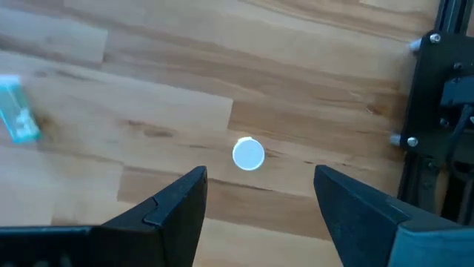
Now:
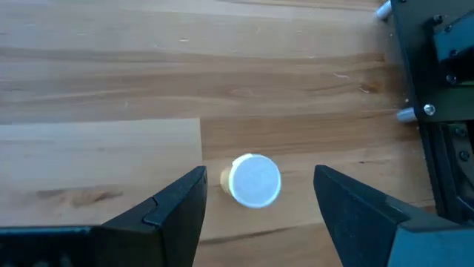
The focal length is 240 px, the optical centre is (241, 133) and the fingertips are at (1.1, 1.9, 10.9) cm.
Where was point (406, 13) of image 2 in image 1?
[431, 55]
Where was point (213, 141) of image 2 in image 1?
[237, 118]
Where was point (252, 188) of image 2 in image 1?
[246, 158]
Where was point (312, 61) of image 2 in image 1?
[335, 77]
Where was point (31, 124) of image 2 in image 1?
[127, 76]
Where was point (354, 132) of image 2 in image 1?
[346, 140]
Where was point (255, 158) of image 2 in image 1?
[252, 141]
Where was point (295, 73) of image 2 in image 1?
[317, 83]
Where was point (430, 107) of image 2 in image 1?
[414, 140]
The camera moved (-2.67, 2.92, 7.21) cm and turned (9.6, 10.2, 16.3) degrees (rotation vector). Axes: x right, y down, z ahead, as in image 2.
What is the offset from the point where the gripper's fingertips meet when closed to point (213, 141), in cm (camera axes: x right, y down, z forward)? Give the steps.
In image 1: (237, 118)
Lens distortion: small
With the camera's turn undone = (237, 118) rotated by (-9.6, -10.2, -16.3) degrees = (196, 166)
Shift in y = 166 - 141 = 25 px
Pixels from centre = 166 - 133 = 33 px
Depth = (focal length * move down - pixels from centre * move ahead) / shift = (240 * 2.92 - 33 * 7.21) / 25 = (700.8 - 237.93) / 25 = 462.87 / 25 = 18.5 cm
Right of the camera = (x - centre x) * depth / focal length = (213 - 241) * 18.5 / 240 = -2.2 cm
Down from the camera = (y - centre y) * depth / focal length = (141 - 133) * 18.5 / 240 = 0.6 cm
From the fingertips = (right, down, depth) - fingertips = (-2.2, 0.6, 18.5) - (1.1, 1.9, 10.9) = (-3.3, -1.3, 7.6) cm
Between the fingers? no
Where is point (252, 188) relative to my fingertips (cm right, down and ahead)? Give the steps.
In image 1: (246, 158)
Lens distortion: small
With the camera's turn undone = (246, 158) rotated by (-9.6, -10.2, -16.3) degrees = (216, 203)
Shift in x = 216 - 252 = -36 px
Pixels from centre = 216 - 241 = -25 px
Depth = (focal length * move right - pixels from centre * move ahead) / shift = (240 * (-2.67) - (-25) * 7.21) / (-36) = (-640.8 - (-180.25)) / (-36) = -460.55 / (-36) = 12.8 cm
Right of the camera = (x - centre x) * depth / focal length = (252 - 241) * 12.8 / 240 = 0.6 cm
Down from the camera = (y - centre y) * depth / focal length = (188 - 133) * 12.8 / 240 = 2.9 cm
From the fingertips = (right, down, depth) - fingertips = (0.6, 2.9, 12.8) - (1.1, 1.9, 10.9) = (-0.5, 1.0, 1.9) cm
Between the fingers? maybe
